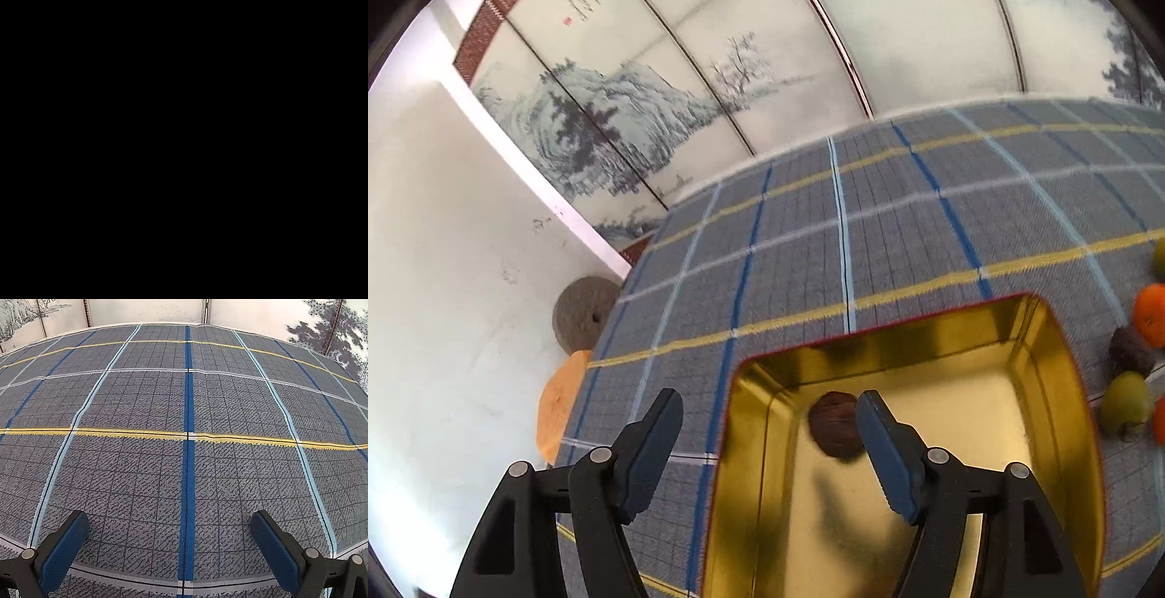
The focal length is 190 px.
depth of the surface at column 145, row 315
No need to be exact. 624 millimeters.
the depth at the grey plaid tablecloth at pixel column 140, row 407? No need to be exact. 173 millimeters.
Quick one: depth of the surface at column 140, row 580? No need to be exact. 86 millimeters.
For the surface at column 302, row 568 and the surface at column 269, row 477, which is farther from the camera? The surface at column 269, row 477.
I'd like to know how much farther the surface at column 96, row 299 is than the surface at column 51, row 462 from where the camera is. No need to be exact. 417 millimeters.
How long would a straight line from the surface at column 140, row 580 to the surface at column 269, row 477 be? No need to be exact. 112 millimeters.
What's the spatial distance between the surface at column 145, row 315 and the grey plaid tablecloth at pixel column 140, row 407? No need to be exact. 675 millimeters.
What is the distance between the surface at column 249, row 457 and the surface at column 302, row 568, measured point to point? No need to be exact. 98 millimeters.
